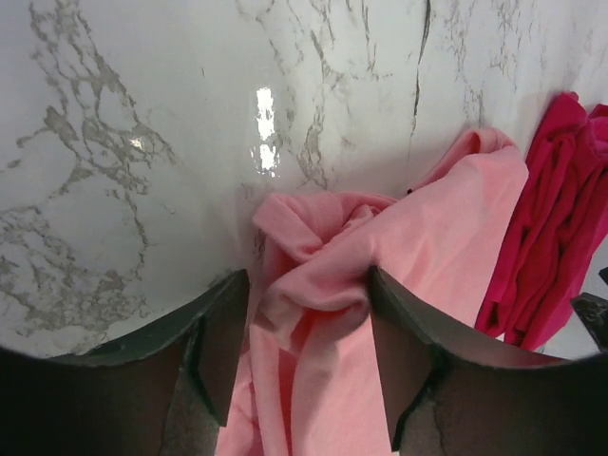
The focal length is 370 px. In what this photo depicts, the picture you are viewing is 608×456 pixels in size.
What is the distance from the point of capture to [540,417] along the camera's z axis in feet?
0.146

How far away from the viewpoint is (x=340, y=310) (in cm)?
14.0

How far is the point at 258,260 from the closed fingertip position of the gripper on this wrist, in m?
0.021

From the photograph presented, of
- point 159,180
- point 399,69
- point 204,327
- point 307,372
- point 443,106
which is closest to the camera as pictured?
point 204,327

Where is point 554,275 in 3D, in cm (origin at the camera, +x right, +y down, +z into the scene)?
(22.7, 4.2, 34.2)

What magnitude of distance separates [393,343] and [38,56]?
116 millimetres

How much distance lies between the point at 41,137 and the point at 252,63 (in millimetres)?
66

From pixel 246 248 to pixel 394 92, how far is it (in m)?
0.103

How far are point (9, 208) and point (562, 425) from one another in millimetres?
119

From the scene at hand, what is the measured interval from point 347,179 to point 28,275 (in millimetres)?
127

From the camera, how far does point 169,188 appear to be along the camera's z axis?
12.0 cm

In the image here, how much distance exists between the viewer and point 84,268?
0.361ft

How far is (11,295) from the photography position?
0.328ft

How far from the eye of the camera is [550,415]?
42 mm

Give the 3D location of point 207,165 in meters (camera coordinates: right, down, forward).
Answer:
(-0.034, -0.022, 0.126)

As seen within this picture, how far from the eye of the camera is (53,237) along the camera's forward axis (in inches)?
4.01

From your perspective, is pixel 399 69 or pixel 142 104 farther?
pixel 399 69

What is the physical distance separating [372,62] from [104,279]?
13.6 cm

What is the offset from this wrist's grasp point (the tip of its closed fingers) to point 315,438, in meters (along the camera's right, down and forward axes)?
(0.004, 0.073, 0.013)

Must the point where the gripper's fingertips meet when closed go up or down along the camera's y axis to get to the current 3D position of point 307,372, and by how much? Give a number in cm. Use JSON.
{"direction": "down", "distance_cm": 3.7}

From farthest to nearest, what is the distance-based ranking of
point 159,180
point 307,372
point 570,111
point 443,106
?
point 570,111, point 443,106, point 307,372, point 159,180

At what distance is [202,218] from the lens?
0.132m

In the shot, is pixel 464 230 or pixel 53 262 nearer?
pixel 53 262

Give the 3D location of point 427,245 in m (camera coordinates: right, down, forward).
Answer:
(0.053, 0.007, 0.167)

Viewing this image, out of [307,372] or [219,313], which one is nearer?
[219,313]

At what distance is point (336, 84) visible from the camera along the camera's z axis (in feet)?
0.501

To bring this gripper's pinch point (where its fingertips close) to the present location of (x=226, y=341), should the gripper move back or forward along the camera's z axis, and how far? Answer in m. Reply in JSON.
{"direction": "back", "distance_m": 0.035}
